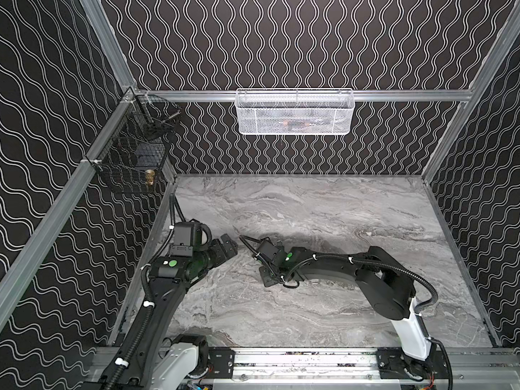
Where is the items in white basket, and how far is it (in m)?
(283, 122), 0.975 m
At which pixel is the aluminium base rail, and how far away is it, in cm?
(492, 367), 76.9 cm
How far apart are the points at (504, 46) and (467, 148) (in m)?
0.328
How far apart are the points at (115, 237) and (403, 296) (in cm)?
84.8
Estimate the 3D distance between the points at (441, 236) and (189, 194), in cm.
103.6
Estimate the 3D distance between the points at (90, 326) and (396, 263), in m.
0.839
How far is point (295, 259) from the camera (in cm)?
68.3
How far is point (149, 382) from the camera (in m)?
0.427
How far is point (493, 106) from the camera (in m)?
0.874
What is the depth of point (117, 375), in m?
0.397
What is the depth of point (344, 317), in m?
0.842
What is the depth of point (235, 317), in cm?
84.5
